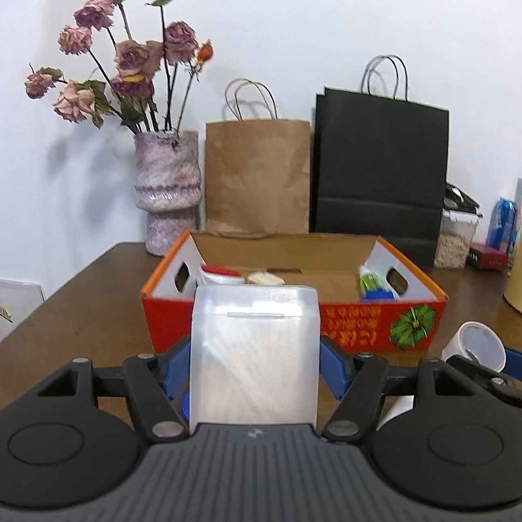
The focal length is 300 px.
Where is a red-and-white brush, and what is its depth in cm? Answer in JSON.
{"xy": [218, 273], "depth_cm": 36.6}
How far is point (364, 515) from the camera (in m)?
0.034
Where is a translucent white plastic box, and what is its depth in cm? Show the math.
Pixel: (254, 353)
Opposite edges: (190, 355), (319, 359)
Size in the image = √((319 - 190)² + (359 - 355)²) = 129 px
True size ≈ 5.6 cm
Distance from the camera = focal length × true size / size in the image = 300 × 5.6 / 129 = 13.0 cm
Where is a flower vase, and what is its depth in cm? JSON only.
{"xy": [168, 188], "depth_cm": 51.5}
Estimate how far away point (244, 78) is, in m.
0.539
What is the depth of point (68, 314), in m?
0.367
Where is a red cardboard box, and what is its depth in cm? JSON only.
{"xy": [379, 325], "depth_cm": 29.8}
